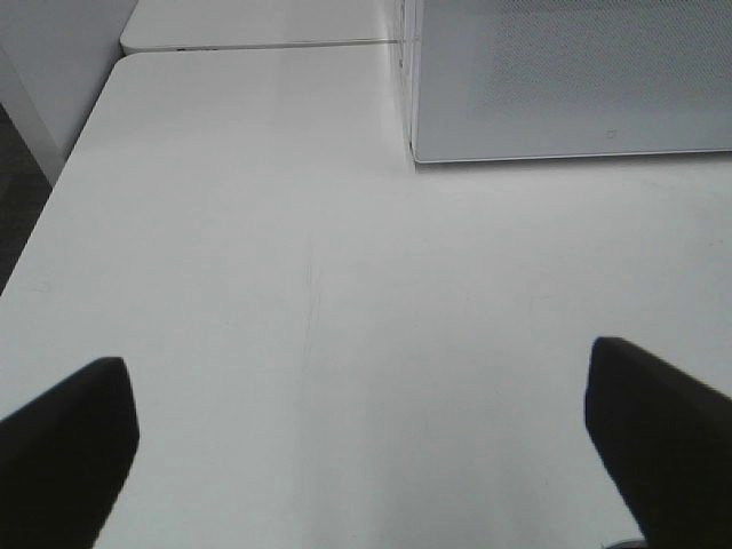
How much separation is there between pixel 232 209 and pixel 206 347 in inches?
5.67

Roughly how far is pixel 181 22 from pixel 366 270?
481 millimetres

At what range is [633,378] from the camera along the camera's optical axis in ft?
0.34

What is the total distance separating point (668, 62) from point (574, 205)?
0.14 metres

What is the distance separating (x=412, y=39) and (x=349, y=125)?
16.2cm

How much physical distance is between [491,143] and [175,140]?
319 millimetres

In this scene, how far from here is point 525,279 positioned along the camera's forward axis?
0.46 metres

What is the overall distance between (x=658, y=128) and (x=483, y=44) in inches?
7.55

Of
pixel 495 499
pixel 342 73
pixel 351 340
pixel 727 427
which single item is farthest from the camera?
pixel 342 73

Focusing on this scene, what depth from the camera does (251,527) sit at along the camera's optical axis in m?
0.34

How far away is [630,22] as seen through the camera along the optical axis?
0.43m

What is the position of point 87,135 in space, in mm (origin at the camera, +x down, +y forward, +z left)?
(-119, 595, 289)

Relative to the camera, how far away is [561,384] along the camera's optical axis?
399mm

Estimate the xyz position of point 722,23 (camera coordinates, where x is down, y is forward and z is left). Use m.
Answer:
(-0.174, 0.438, -0.276)

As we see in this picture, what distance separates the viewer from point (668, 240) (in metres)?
0.48

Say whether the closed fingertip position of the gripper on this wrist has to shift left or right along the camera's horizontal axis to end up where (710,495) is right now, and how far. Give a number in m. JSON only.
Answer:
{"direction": "right", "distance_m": 0.051}

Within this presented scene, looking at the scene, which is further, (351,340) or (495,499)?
(351,340)

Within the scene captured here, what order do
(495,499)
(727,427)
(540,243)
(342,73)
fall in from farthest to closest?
(342,73)
(540,243)
(495,499)
(727,427)

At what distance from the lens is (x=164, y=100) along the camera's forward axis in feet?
2.08

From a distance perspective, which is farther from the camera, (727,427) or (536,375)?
(536,375)

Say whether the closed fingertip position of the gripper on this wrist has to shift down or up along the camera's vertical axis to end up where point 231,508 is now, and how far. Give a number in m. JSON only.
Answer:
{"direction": "down", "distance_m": 0.128}

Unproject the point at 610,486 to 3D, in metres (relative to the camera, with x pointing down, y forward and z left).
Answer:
(0.147, 0.354, -0.153)

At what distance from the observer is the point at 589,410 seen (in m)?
0.12

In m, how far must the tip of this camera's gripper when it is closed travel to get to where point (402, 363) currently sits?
0.30

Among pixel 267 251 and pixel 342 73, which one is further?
pixel 342 73

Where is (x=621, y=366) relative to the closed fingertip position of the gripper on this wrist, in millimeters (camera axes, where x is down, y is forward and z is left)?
(-10, -14, -49)

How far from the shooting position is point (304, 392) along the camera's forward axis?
39.9 centimetres
